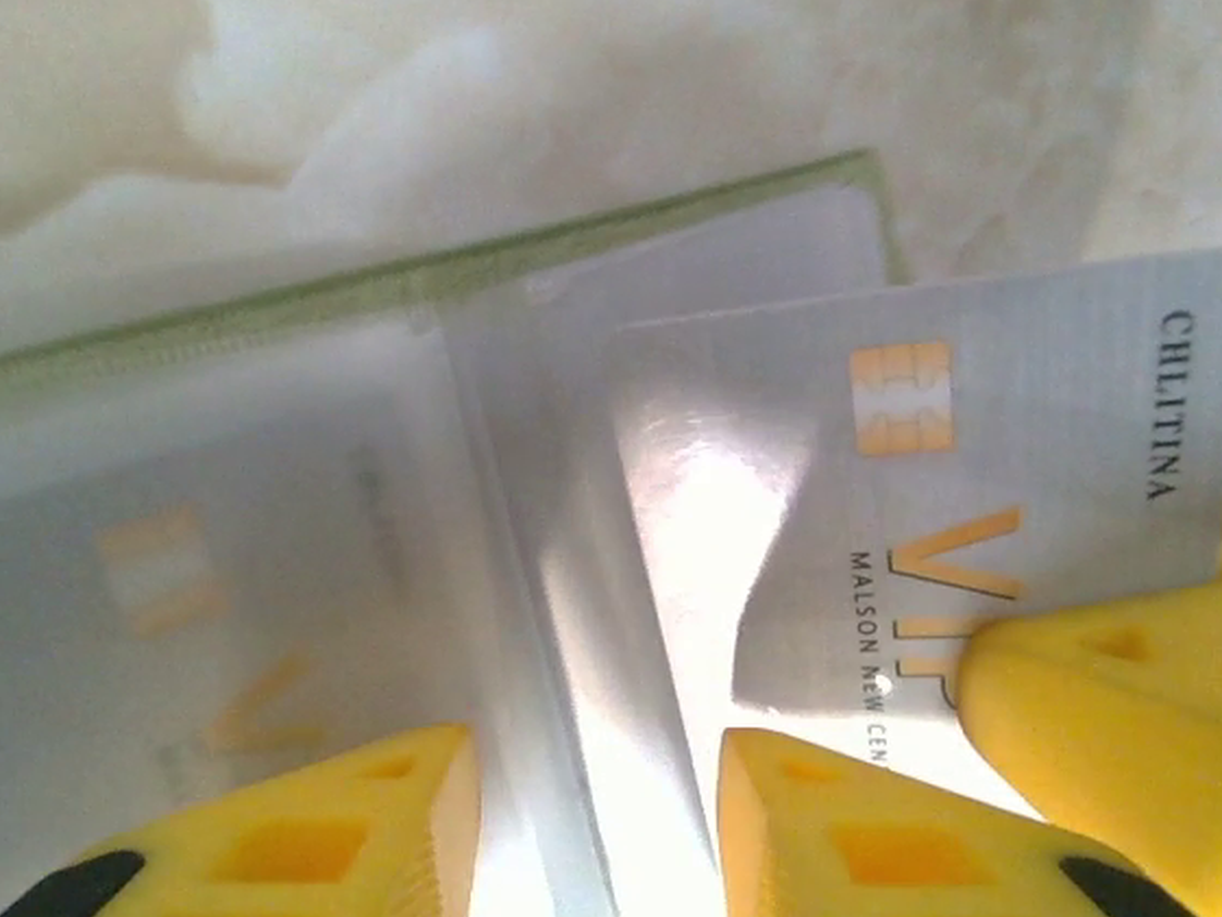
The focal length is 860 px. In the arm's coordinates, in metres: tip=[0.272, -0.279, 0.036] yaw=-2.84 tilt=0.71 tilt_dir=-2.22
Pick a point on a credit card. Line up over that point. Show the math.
Credit card: at (998, 428)
Spot straight below the gripper: (507, 712)
Gap right in the image ≈ 0.026 m
Gap up in the image ≈ 0.038 m
Image right, in the arm's axes = (cos(yaw), sin(yaw)) = (cos(-2.84), sin(-2.84)) = (-0.955, -0.297)
Image up, in the arm's axes = (-sin(yaw), cos(yaw)) = (0.297, -0.955)
Move = gap right × image right + gap up × image up = 0.026 × (-0.955, -0.297) + 0.038 × (0.297, -0.955) = (-0.014, -0.044) m
Target = tip + move = (0.272, -0.279) + (-0.014, -0.044) = (0.258, -0.323) m
Length of the move = √((-0.014)² + (-0.044)²) = 0.046 m
Lined up to begin with (within 0.02 m)? 0.046 ≥ 0.02, so no
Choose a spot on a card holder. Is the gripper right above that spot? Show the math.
Card holder: at (530, 493)
Spot straight below the gripper: (507, 712)
Gap right in the image ≈ 0.004 m
Gap up in the image ≈ 0.028 m
Image right, in the arm's axes = (cos(yaw), sin(yaw)) = (cos(-2.84), sin(-2.84)) = (-0.955, -0.297)
Image up, in the arm's axes = (-sin(yaw), cos(yaw)) = (0.297, -0.955)
Move = gap right × image right + gap up × image up = 0.004 × (-0.955, -0.297) + 0.028 × (0.297, -0.955) = (0.004, -0.028) m
Target = tip + move = (0.272, -0.279) + (0.004, -0.028) = (0.276, -0.307) m
Length of the move = √(0.004² + (-0.028)²) = 0.028 m
Lined up (within 0.02 m)? 0.028 ≥ 0.02, so no
